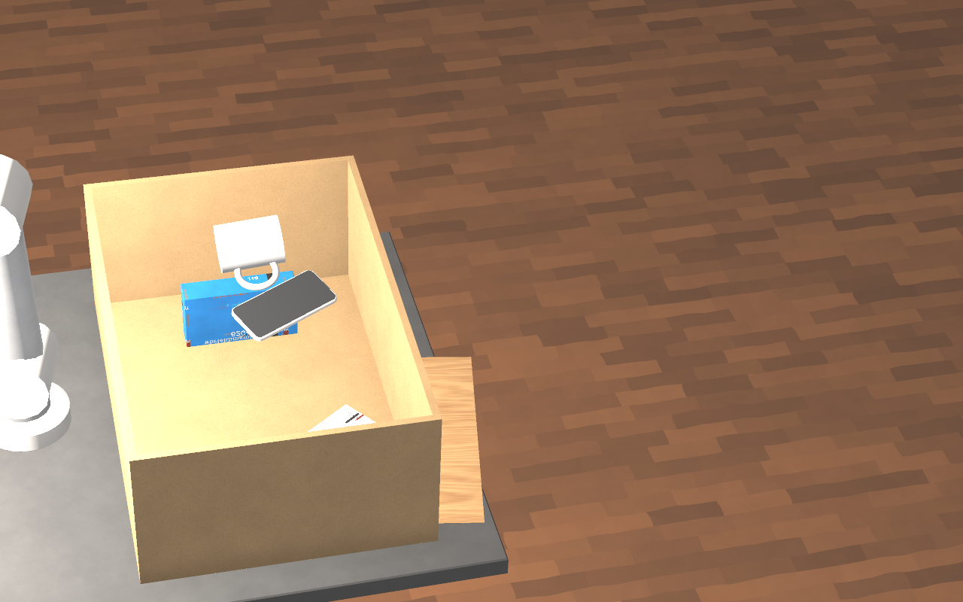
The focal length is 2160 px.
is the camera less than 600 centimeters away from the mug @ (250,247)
yes
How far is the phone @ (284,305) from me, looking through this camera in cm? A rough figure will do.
314 centimeters
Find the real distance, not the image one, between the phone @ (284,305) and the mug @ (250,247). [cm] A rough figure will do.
10 centimeters
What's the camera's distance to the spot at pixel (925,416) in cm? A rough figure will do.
415 centimeters
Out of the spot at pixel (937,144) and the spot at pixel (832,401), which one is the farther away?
the spot at pixel (937,144)
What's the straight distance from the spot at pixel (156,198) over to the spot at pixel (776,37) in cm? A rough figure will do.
241 centimeters
